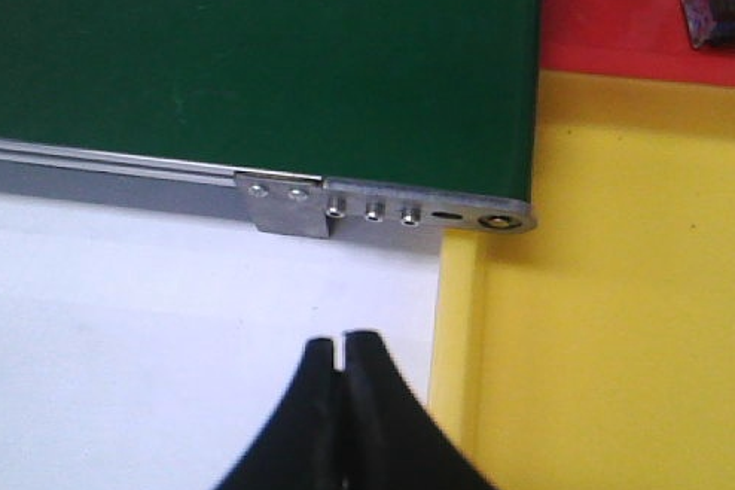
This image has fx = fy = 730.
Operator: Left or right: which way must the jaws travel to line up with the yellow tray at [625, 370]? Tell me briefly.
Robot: Relative to the gripper, the yellow tray at [625, 370] is on the right.
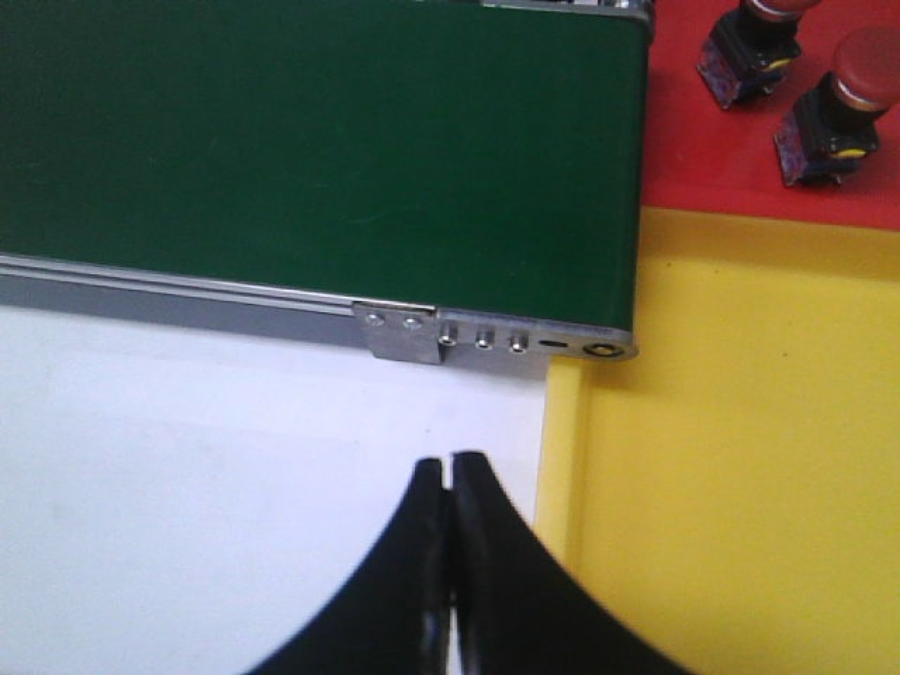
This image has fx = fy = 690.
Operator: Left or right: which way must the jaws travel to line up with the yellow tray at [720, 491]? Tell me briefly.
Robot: Relative to the gripper, the yellow tray at [720, 491] is on the right.
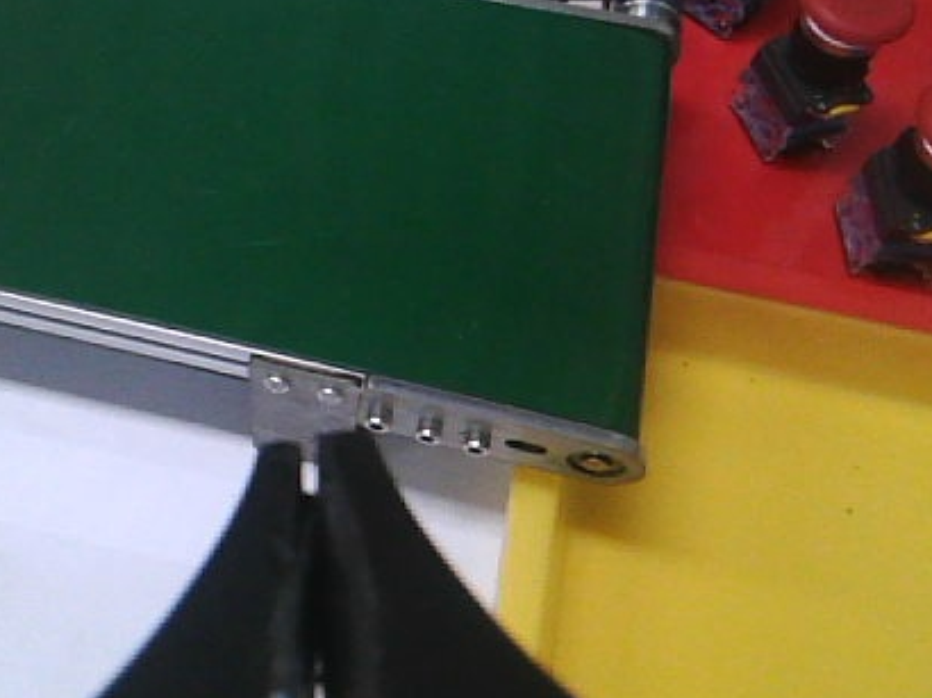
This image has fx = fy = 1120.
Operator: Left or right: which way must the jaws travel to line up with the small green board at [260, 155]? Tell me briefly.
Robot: Relative to the gripper, the small green board at [260, 155] is on the left.
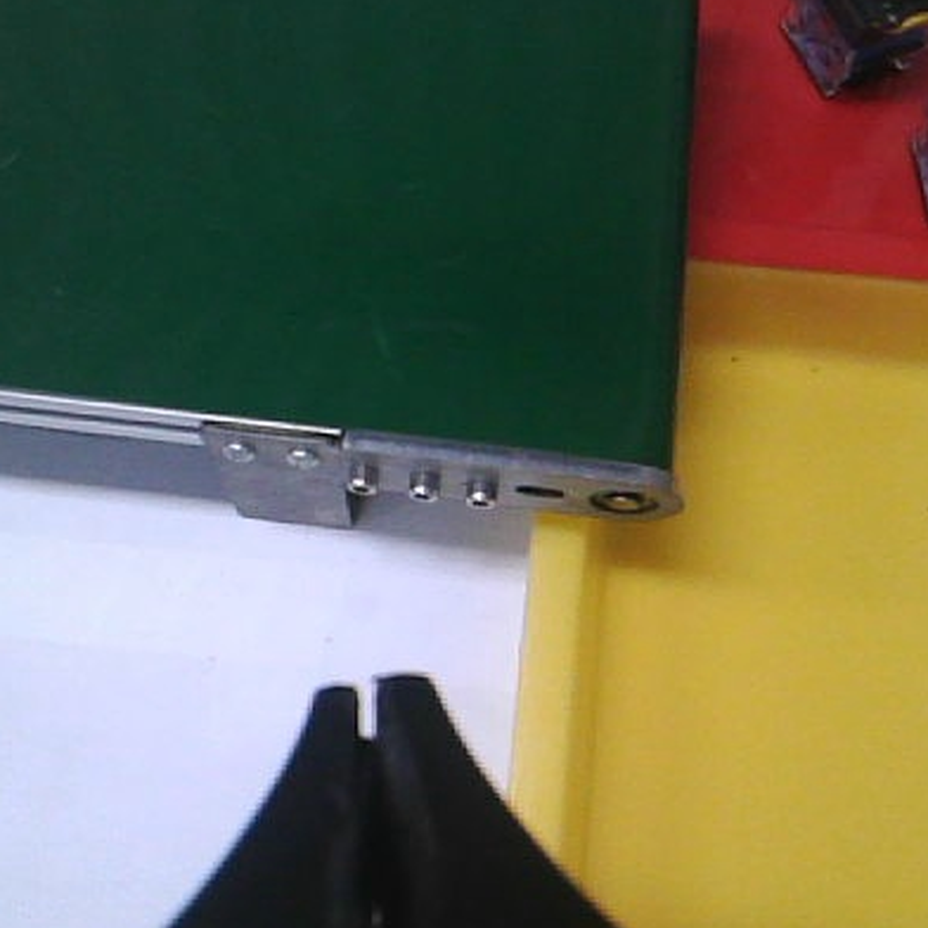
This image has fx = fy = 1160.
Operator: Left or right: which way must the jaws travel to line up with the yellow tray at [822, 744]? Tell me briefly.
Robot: Relative to the gripper, the yellow tray at [822, 744] is on the right.
